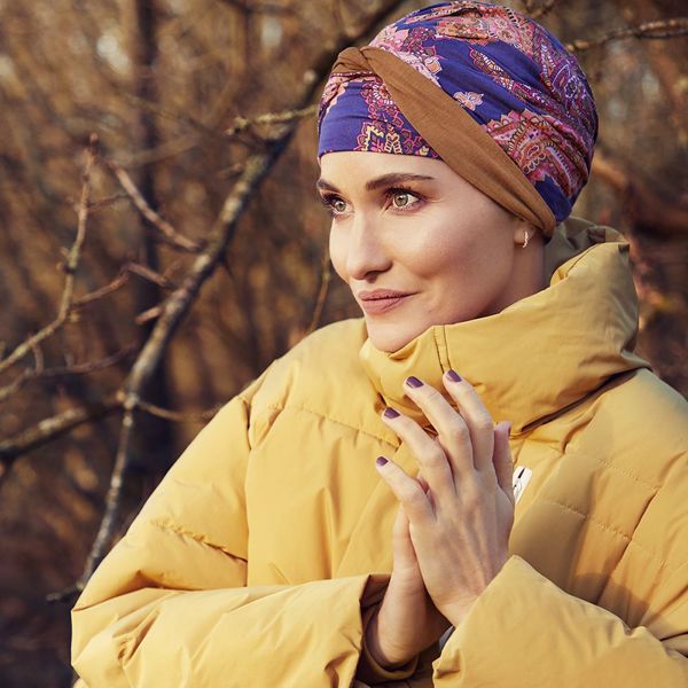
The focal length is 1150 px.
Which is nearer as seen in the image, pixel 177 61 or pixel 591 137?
pixel 591 137

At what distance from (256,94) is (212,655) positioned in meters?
5.01

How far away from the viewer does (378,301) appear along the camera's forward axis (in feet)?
7.11

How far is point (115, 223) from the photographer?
6.91 m

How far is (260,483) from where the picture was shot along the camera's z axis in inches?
89.0

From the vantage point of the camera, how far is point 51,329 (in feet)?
12.0

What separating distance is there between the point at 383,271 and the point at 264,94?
183 inches

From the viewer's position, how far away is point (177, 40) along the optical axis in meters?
6.84

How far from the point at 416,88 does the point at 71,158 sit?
493 centimetres

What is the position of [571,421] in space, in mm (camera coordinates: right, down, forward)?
(414, 141, 2098)

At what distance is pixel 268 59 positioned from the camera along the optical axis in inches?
262

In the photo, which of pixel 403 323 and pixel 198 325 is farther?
pixel 198 325

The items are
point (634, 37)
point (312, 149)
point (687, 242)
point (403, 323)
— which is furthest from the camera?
point (312, 149)

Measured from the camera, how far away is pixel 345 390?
2.32 metres

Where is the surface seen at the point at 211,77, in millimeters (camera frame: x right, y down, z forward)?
(-792, -1594, 6902)

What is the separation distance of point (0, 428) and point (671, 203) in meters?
4.42

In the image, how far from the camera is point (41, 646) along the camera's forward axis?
7309 millimetres

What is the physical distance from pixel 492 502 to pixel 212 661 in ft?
1.87

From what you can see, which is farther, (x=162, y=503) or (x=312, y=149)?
(x=312, y=149)

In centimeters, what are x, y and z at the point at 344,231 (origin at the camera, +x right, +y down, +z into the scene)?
(0, -22, 222)

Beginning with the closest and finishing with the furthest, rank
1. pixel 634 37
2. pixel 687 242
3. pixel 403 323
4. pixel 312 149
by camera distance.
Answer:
pixel 403 323
pixel 634 37
pixel 687 242
pixel 312 149

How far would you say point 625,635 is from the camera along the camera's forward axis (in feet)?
5.77

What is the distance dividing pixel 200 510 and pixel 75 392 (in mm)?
4946
